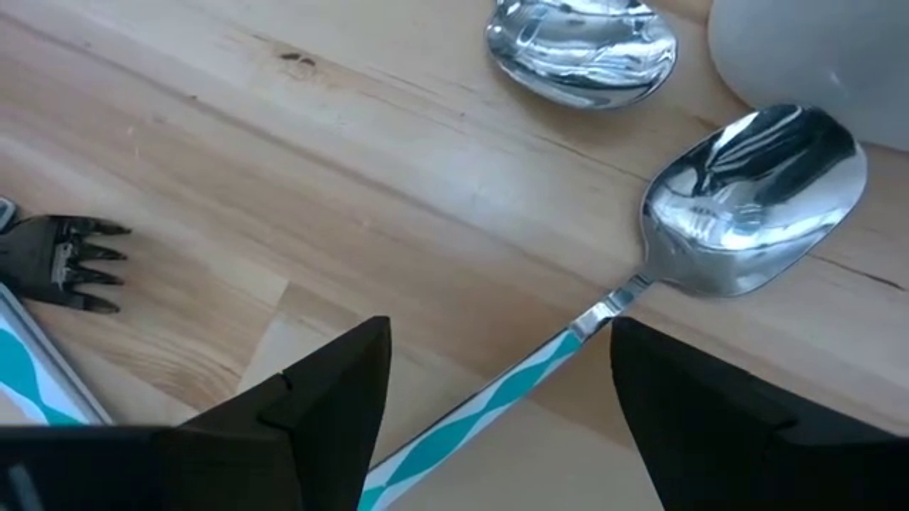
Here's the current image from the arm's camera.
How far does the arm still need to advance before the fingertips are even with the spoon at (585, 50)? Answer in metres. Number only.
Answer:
0.029
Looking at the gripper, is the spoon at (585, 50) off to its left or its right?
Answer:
right
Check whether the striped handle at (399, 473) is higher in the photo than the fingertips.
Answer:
no
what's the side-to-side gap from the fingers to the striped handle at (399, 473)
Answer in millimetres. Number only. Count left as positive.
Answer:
26
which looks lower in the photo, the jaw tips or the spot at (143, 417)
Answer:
the spot at (143, 417)
